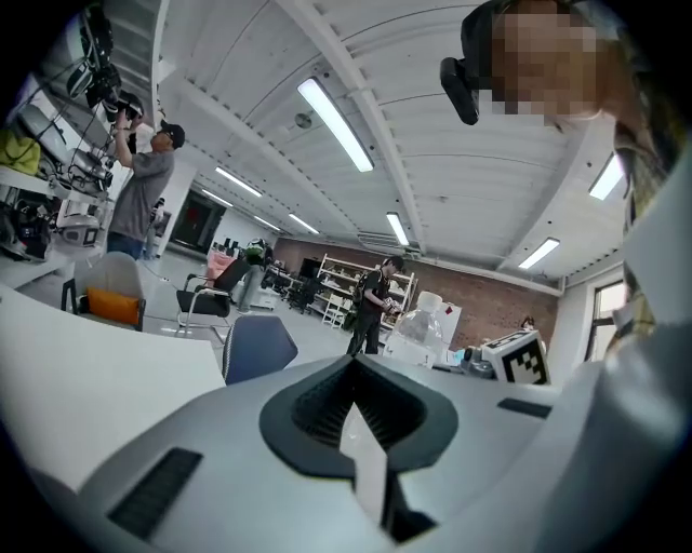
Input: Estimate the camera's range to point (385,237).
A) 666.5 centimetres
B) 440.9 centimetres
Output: B)
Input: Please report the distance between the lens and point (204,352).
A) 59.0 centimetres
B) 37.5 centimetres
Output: B)
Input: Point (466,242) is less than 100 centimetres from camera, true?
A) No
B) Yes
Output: A)
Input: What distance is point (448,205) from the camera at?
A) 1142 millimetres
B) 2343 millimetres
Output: B)
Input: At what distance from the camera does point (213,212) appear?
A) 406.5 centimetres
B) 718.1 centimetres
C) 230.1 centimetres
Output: A)
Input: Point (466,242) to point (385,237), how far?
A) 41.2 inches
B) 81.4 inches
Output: B)
